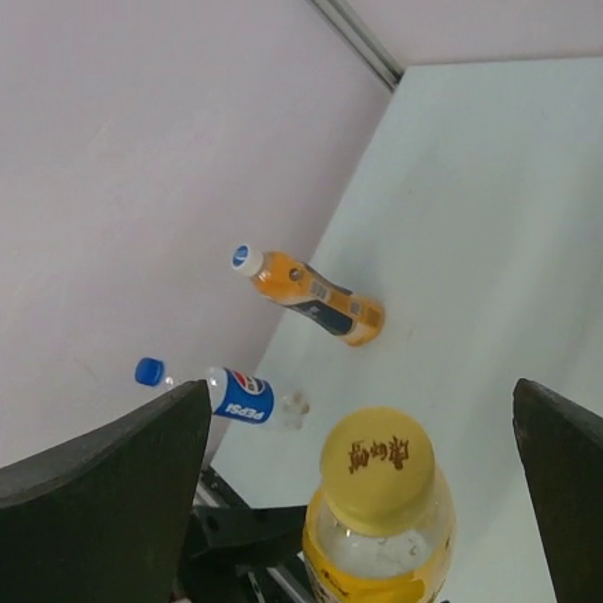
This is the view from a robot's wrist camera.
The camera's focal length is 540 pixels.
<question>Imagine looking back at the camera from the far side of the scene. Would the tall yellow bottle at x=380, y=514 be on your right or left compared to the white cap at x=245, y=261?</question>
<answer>left</answer>
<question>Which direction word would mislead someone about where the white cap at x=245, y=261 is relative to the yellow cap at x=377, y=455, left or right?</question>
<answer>right</answer>
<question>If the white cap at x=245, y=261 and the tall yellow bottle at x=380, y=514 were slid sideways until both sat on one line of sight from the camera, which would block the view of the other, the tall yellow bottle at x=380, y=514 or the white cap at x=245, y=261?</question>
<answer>the tall yellow bottle</answer>
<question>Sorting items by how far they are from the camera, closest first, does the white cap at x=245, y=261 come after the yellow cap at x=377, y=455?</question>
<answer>yes</answer>
